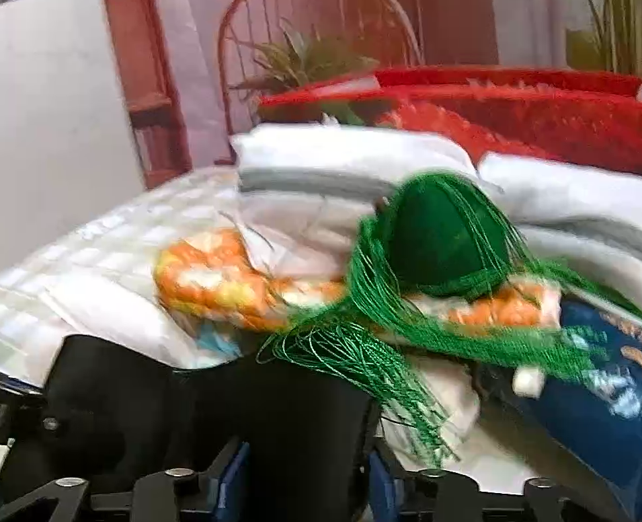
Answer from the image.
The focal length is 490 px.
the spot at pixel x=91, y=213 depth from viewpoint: 1265 millimeters.
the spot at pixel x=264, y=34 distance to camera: 848 millimeters.
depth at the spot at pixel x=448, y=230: 207 millimeters.
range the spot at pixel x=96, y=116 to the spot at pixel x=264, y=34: 617 millimeters.
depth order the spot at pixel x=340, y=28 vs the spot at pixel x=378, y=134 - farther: The spot at pixel x=340, y=28.
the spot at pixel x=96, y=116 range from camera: 1220 millimeters.
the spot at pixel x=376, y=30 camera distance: 729 millimeters.
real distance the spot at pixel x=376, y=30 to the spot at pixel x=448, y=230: 629 millimeters.
